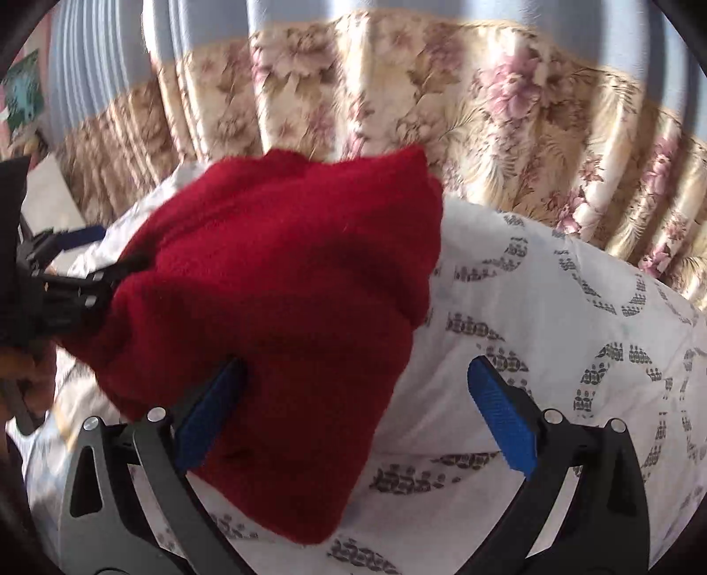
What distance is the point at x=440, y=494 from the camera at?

roughly 4.4 in

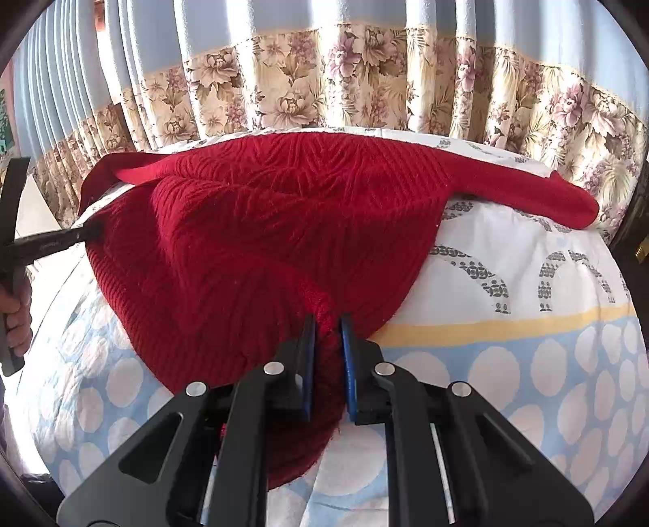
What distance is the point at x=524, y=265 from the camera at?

roughly 7.6 in

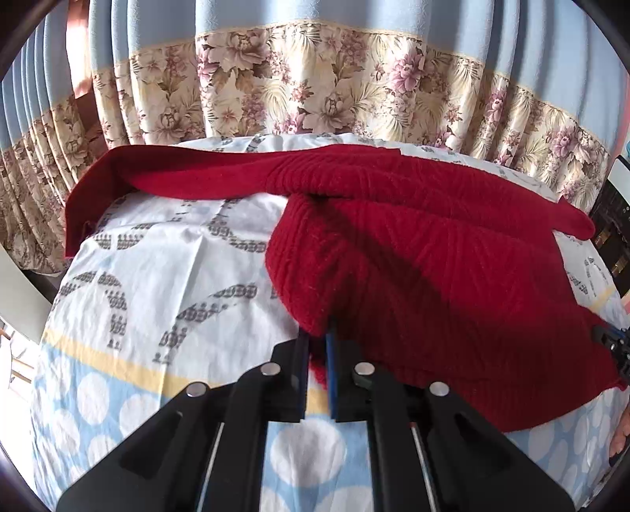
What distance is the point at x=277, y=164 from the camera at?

roughly 9.6 in

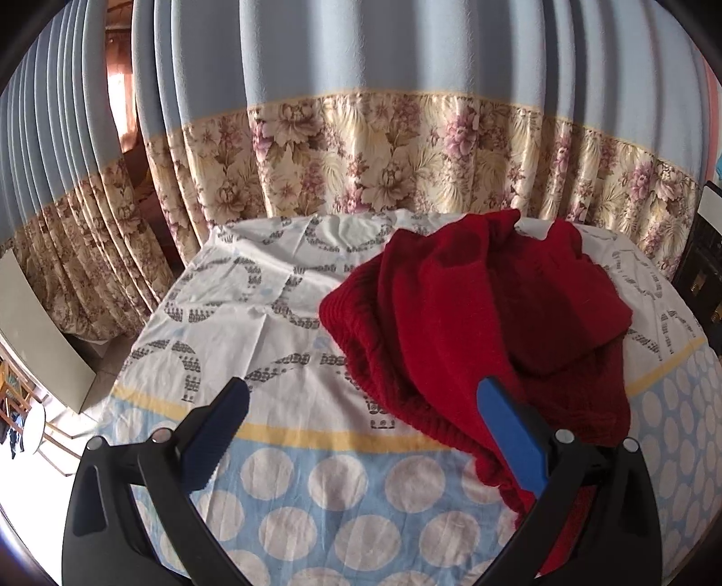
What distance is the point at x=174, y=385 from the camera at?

roughly 9.7 in

